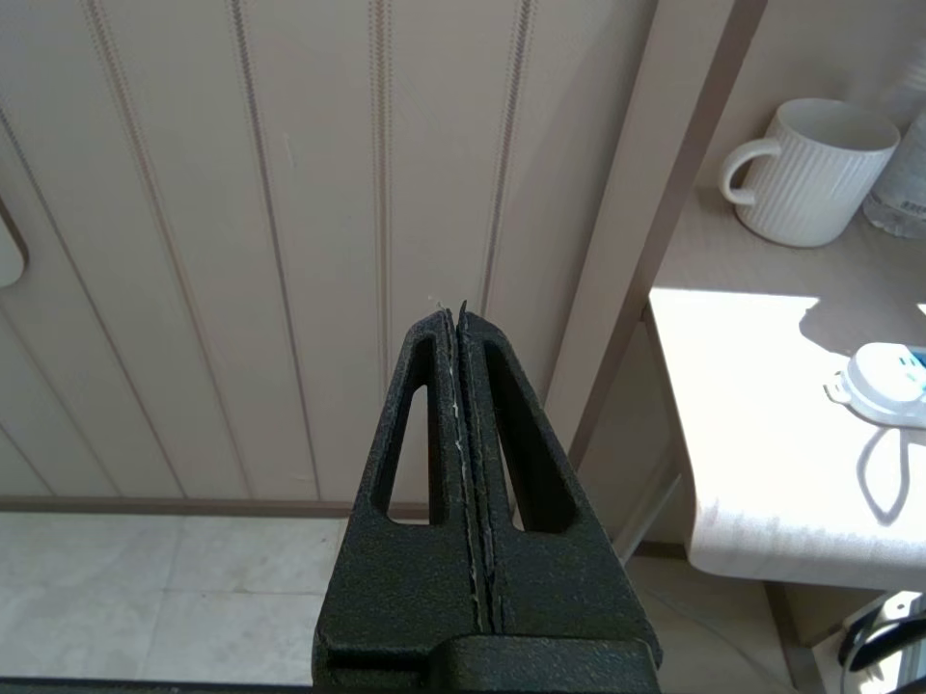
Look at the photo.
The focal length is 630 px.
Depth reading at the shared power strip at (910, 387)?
Approximately 40.0 cm.

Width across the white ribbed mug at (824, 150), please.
Approximately 9.3 cm.

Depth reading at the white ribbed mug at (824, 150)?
Approximately 47.5 cm.

